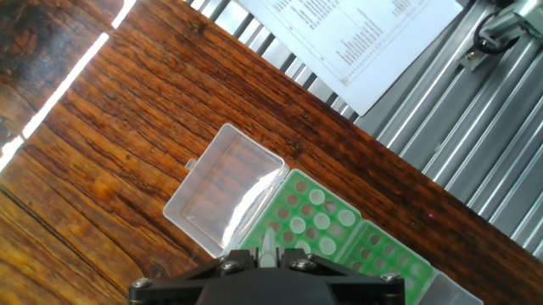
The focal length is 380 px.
What depth would a depth sensor at the camera report for pixel (92, 199)? No need to be exact. 0.51 m
What depth would a depth sensor at the camera report for pixel (2, 80)? No need to be exact. 0.51 m
What depth would a depth sensor at the camera report for pixel (143, 212)? No need to be exact. 0.51 m
